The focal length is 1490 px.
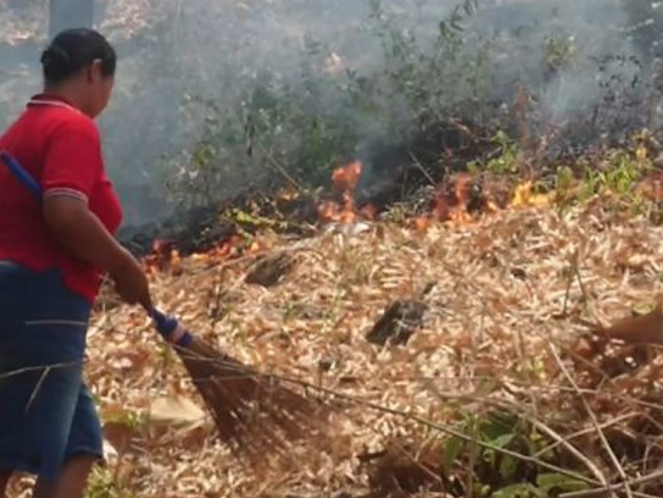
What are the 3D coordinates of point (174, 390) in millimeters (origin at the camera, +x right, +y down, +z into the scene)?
(-630, 569, 5955)

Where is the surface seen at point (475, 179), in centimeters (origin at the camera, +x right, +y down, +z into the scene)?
(86, -42, 893)

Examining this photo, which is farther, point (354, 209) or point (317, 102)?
point (317, 102)

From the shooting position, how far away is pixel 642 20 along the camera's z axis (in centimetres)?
1079

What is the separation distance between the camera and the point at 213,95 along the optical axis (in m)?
12.6

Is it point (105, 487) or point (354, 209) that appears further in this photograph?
point (354, 209)

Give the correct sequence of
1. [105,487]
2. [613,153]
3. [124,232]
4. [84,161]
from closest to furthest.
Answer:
1. [84,161]
2. [105,487]
3. [613,153]
4. [124,232]

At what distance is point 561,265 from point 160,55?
865 cm

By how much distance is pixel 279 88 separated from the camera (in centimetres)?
1199

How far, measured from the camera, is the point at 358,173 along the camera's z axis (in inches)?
390

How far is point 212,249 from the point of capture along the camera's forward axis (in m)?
9.09

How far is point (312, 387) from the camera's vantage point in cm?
395

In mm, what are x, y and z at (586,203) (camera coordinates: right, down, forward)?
(1270, -227, 7525)

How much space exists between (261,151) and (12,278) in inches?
247

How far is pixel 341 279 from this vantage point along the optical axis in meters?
7.12

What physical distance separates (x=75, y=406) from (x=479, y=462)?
1233 mm

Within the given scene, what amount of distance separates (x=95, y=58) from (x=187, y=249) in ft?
16.4

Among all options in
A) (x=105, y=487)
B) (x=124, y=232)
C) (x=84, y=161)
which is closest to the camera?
(x=84, y=161)

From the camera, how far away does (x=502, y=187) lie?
28.2ft

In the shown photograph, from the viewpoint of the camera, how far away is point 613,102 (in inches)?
386

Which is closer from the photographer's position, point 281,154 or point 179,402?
point 179,402

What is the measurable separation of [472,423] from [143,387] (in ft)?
6.69

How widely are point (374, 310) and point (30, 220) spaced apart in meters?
2.62
